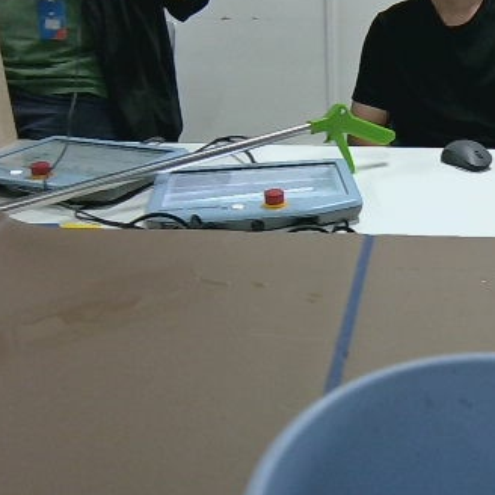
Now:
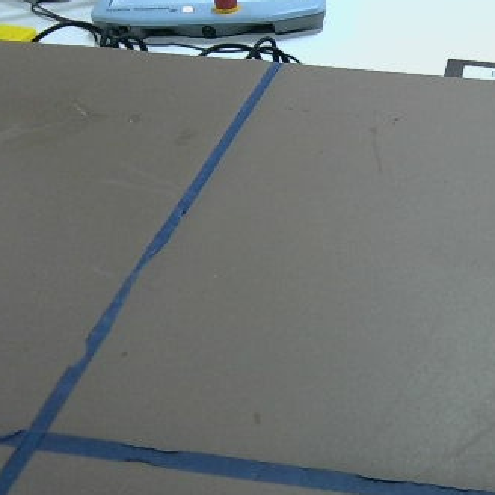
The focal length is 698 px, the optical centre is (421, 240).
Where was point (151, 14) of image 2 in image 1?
[204, 212]
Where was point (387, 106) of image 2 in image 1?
[485, 262]
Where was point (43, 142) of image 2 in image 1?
[178, 307]
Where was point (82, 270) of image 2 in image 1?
[269, 410]
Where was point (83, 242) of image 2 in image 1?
[258, 386]
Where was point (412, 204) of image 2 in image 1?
out of view
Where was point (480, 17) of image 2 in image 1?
out of view
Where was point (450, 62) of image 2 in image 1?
out of view
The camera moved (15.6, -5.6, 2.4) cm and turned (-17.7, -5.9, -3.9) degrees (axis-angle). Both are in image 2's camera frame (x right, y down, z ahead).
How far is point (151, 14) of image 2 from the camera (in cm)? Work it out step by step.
Match in image 1: (204, 212)
Lens distortion: small
Without the rotation = (204, 212) rotated by (17.7, 5.9, 3.9) degrees = (280, -23)
Disparity in x = 280 - 151 = 129 px
Pixels from centre = 280 - 421 = -141 px
Depth = (focal length · move right - pixels from centre · move ahead) / disparity = (698 · 15.6 - (-141) · 2.4) / 129 = (10888.8 - (-338.4)) / 129 = 11227.2 / 129 = 87.0 cm
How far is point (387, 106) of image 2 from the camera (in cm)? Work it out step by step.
Match in image 1: (485, 262)
Lens distortion: small
Without the rotation = (485, 262) rotated by (17.7, 5.9, 3.9) degrees = (569, 47)
Disparity in x = 569 - 387 = 182 px
Pixels from centre = 569 - 421 = 148 px
Depth = (focal length · move right - pixels from centre · move ahead) / disparity = (698 · 15.6 - 148 · 2.4) / 182 = (10888.8 - 355.2) / 182 = 10533.6 / 182 = 57.9 cm
